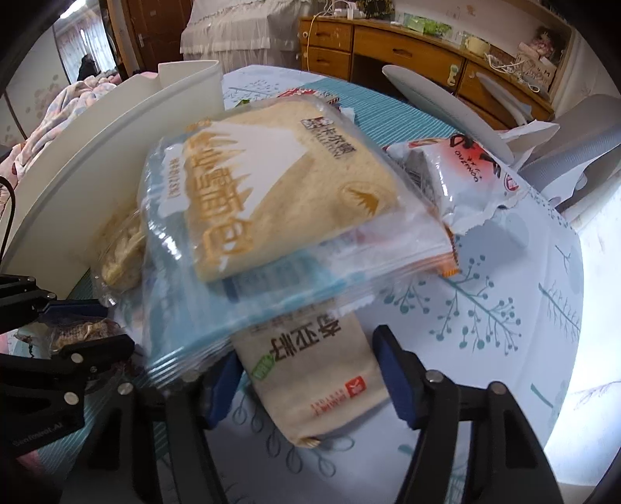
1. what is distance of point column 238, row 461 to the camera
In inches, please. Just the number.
3.7
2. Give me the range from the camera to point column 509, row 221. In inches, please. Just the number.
6.4
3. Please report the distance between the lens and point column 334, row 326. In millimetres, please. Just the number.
104
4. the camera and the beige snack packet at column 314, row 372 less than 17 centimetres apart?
Yes
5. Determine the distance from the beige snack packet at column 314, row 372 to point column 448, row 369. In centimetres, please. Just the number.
8.2
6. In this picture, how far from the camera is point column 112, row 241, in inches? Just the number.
4.9
